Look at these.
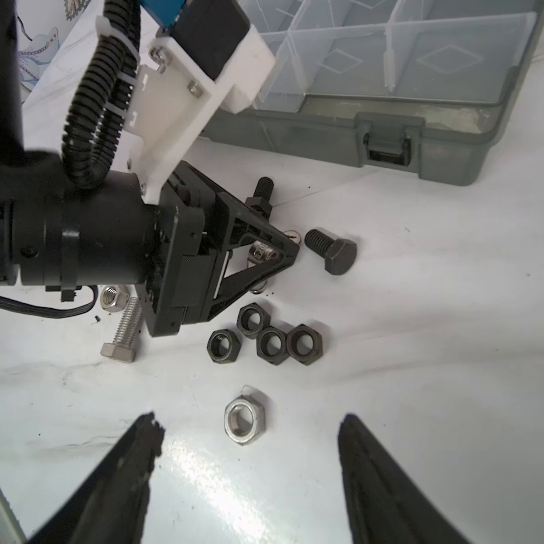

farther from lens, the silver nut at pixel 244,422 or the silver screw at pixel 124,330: The silver screw.
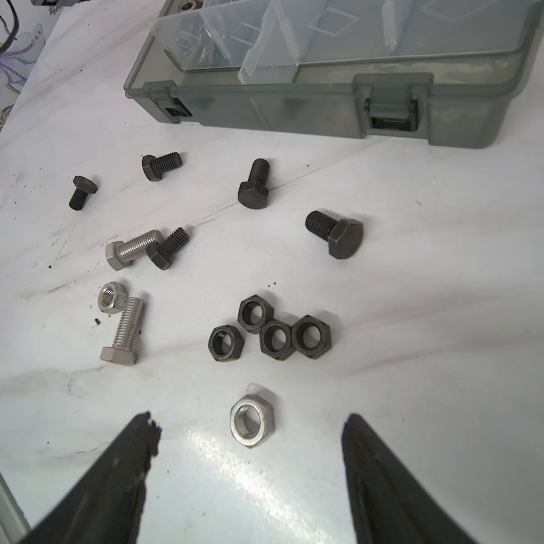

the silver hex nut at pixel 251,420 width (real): 2.8 cm.
